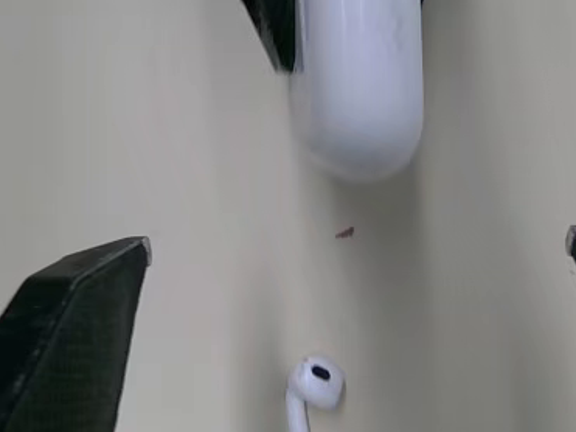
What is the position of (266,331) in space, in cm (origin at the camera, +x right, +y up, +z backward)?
(-0.7, -3.8, -20.1)

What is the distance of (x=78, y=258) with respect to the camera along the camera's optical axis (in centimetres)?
8.7

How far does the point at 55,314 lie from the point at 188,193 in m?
0.140

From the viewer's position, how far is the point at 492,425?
195mm

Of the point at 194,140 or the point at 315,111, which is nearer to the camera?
the point at 315,111

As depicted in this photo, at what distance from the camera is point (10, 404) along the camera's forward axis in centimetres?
6.0

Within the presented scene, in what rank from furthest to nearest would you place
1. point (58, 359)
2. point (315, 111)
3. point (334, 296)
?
1. point (334, 296)
2. point (315, 111)
3. point (58, 359)

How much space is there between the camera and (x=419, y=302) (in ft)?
0.667

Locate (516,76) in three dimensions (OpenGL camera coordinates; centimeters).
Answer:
(8.4, 5.1, -21.8)

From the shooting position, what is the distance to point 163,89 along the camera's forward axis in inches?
8.44

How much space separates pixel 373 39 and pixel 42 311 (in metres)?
0.067

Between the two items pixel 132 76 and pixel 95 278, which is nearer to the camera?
pixel 95 278

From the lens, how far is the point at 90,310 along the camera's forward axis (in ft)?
0.256

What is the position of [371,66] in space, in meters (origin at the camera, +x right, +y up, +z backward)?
(0.014, 0.026, -0.102)

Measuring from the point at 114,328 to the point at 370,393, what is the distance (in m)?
0.130

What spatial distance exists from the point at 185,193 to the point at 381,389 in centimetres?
9.2

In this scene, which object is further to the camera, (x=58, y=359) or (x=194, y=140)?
(x=194, y=140)

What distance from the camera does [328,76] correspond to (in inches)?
4.11

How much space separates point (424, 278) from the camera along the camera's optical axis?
0.205 metres

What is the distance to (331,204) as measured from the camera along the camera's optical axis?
0.687ft

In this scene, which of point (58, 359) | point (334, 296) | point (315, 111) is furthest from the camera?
point (334, 296)

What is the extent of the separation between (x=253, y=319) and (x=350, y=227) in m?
0.045
